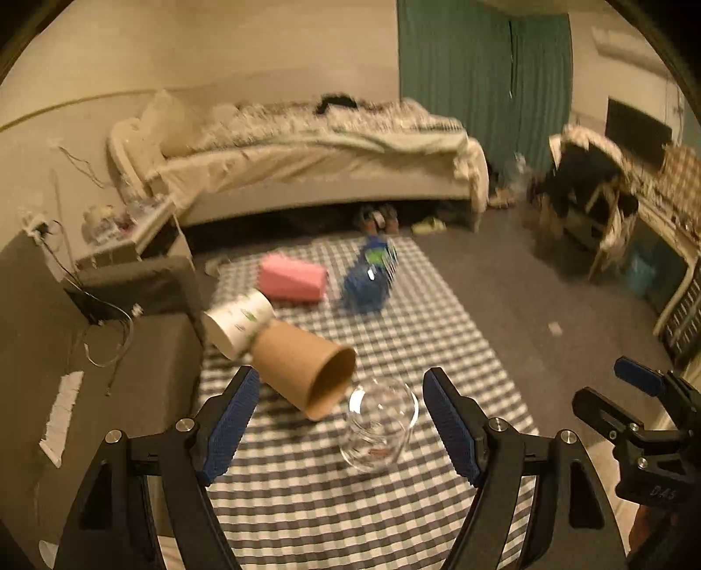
> If someone denied that the brown paper cup at (306, 373) is nearer the camera than the blue bottle at (371, 279), would they be right or wrong? Format: JSON
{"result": "wrong"}
> Assuming the blue bottle at (371, 279) and the brown paper cup at (306, 373) were identical in real size, which would cover more pixels, the brown paper cup at (306, 373) or the blue bottle at (371, 279)? Format: JSON
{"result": "the brown paper cup"}
